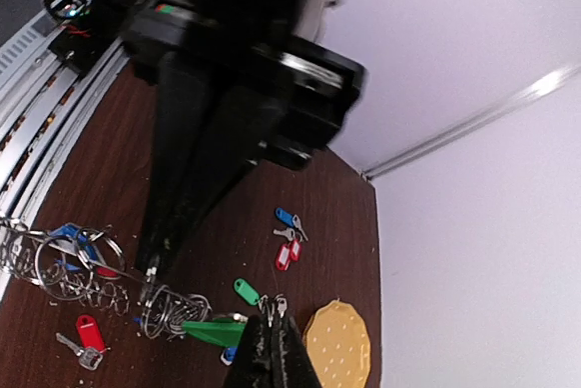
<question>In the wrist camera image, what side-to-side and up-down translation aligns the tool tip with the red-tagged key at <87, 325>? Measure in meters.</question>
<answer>0.187 meters to the left / 0.196 meters down.</answer>
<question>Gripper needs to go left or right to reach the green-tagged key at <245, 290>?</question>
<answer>Left.</answer>
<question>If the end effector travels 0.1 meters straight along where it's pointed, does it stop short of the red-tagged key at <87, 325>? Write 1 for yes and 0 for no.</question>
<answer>1</answer>
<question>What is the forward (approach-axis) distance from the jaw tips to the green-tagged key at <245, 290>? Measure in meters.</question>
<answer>0.273 meters.</answer>
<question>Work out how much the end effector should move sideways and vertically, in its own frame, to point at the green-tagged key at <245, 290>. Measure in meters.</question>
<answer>0.032 meters to the left / 0.280 meters down.</answer>
